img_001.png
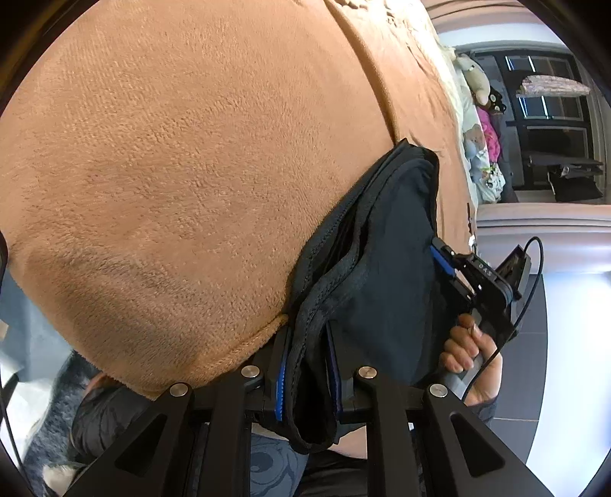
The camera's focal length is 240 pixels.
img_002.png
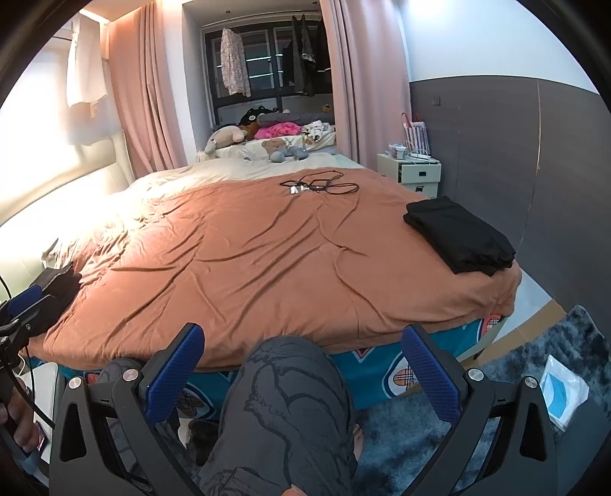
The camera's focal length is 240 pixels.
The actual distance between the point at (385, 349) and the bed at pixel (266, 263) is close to 27.4 centimeters.
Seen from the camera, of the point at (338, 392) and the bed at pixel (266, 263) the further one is the bed at pixel (266, 263).
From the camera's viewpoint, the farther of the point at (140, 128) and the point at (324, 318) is the point at (140, 128).
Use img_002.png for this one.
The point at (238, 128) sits 158.4 centimeters from the camera.
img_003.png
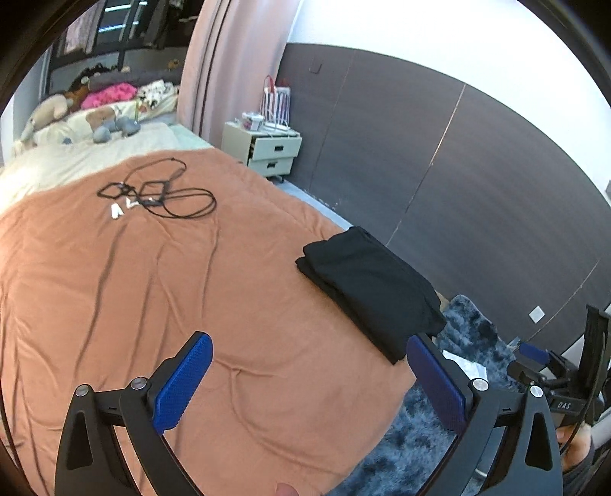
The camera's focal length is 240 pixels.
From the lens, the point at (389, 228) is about 129.1 centimeters away.
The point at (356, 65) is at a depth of 96.1 centimeters.
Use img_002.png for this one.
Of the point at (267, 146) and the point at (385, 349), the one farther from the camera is the point at (267, 146).
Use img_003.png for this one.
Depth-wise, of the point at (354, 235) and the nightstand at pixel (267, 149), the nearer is the point at (354, 235).
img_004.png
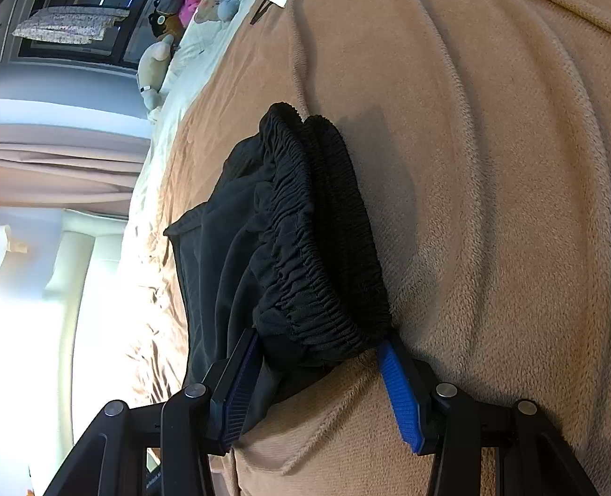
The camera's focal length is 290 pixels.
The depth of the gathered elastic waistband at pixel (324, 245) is 11.8 centimeters.
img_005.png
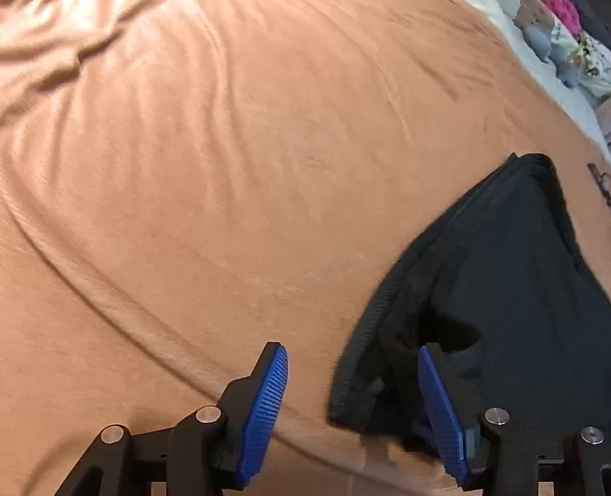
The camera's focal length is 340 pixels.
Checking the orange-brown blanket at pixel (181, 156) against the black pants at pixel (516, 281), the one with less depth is the orange-brown blanket.
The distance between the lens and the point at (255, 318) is 15.2 centimeters.
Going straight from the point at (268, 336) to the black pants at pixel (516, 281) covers 18.6 centimeters.
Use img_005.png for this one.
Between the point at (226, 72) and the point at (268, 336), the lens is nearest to the point at (268, 336).
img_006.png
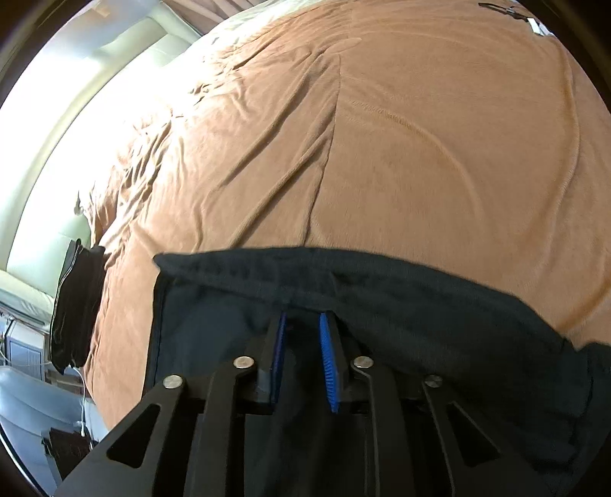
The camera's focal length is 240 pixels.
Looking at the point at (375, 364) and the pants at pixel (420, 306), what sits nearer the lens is the point at (375, 364).
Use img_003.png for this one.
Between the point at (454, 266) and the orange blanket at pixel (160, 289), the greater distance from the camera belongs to the point at (454, 266).
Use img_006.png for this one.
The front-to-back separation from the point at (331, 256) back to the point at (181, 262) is 3.6 centimeters.
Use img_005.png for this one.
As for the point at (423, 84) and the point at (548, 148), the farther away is the point at (548, 148).
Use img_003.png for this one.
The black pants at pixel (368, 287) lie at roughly 42.8 centimeters from the camera.
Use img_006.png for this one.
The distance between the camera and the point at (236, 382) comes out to 6.5 centimeters.
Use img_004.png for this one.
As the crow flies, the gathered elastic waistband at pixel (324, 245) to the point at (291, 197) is 2.7 centimeters.
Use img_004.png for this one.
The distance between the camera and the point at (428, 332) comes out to 9.6 centimeters.
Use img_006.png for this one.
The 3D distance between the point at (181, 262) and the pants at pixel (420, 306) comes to 15.6 centimeters.
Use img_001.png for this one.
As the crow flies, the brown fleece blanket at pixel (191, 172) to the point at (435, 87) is 80.9 centimeters.
